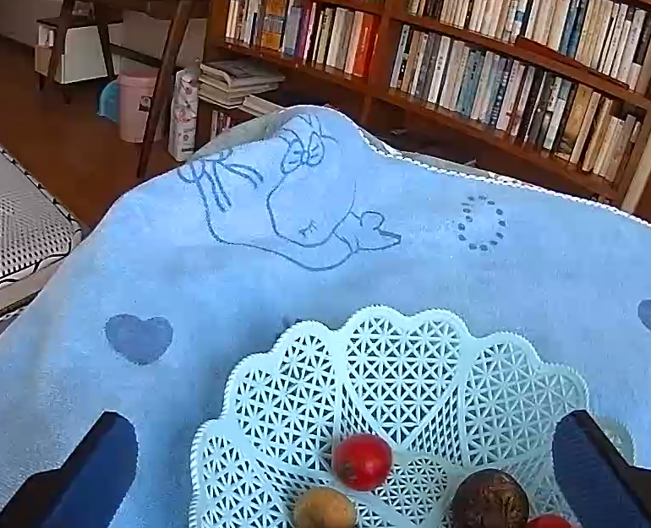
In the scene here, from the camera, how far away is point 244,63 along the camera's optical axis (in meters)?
1.969

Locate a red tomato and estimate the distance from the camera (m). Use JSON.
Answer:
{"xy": [361, 460], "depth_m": 0.233}

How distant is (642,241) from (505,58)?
101.3 centimetres

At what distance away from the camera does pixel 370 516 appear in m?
0.230

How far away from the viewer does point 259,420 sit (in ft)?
0.760

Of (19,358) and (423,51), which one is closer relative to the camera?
(19,358)

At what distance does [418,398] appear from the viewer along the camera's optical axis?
0.279m

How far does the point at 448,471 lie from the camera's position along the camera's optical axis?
25.9 cm

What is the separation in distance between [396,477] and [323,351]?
0.251ft

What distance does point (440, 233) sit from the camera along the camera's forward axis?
17.99 inches

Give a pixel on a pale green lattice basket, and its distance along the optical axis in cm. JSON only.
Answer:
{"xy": [396, 360], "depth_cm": 27.9}

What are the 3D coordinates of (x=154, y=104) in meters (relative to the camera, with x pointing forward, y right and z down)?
(2.012, -0.713, -0.663)

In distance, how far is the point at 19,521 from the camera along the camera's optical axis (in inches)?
2.66

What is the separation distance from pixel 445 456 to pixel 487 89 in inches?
52.79

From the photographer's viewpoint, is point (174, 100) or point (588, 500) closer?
point (588, 500)

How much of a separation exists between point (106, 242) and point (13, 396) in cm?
10.8

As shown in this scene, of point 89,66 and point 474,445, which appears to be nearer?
point 474,445

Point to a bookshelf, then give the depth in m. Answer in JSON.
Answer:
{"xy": [456, 31], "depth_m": 1.365}

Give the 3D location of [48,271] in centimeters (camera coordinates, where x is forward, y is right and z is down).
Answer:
(90.1, -53.2, 1.3)

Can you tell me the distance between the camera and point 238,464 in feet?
0.695
